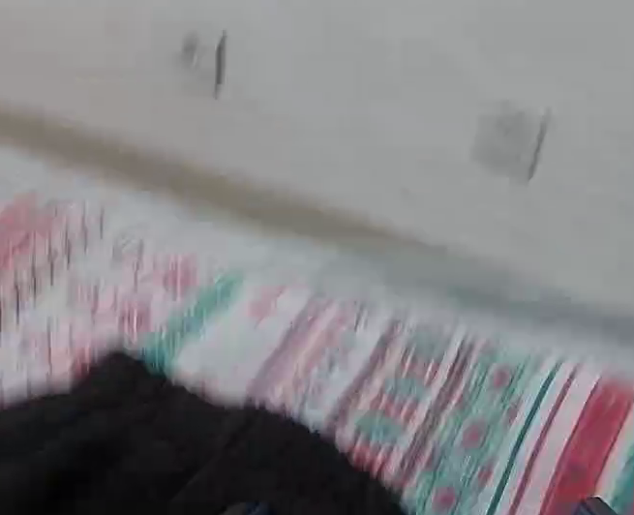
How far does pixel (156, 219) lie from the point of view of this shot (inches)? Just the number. 15
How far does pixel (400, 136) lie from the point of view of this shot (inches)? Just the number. 43
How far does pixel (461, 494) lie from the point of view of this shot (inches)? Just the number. 9
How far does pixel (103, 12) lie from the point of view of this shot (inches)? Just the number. 50
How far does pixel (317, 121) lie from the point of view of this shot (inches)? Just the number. 45
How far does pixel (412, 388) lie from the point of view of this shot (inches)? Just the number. 11
